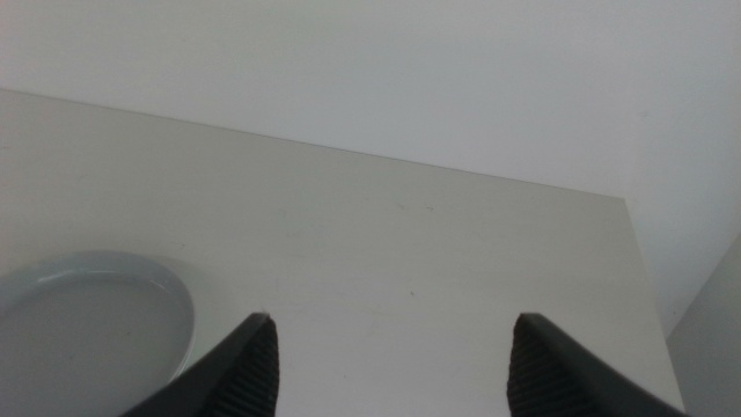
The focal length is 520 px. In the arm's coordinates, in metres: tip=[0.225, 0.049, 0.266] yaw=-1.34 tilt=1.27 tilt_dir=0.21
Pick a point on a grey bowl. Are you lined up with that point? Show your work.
Grey bowl: pixel (94, 324)
Going straight down, the gripper lands: below the image
Offset right in the image ≈ -0.219 m
Offset up in the image ≈ 0.210 m
Image right, in the arm's axes = (cos(yaw), sin(yaw)) = (cos(-1.34), sin(-1.34)) = (0.229, -0.973)
Image up, in the arm's axes = (-sin(yaw), cos(yaw)) = (0.973, 0.229)
Move = offset right × image right + offset up × image up = -0.219 × (0.229, -0.973) + 0.210 × (0.973, 0.229) = (0.154, 0.261) m
Target = tip + move = (0.225, 0.049) + (0.154, 0.261) = (0.379, 0.310) m
Distance to move = √(0.154² + 0.261²) = 0.303 m
Lined up (within 0.02 m)? 0.303 ≥ 0.02, so no
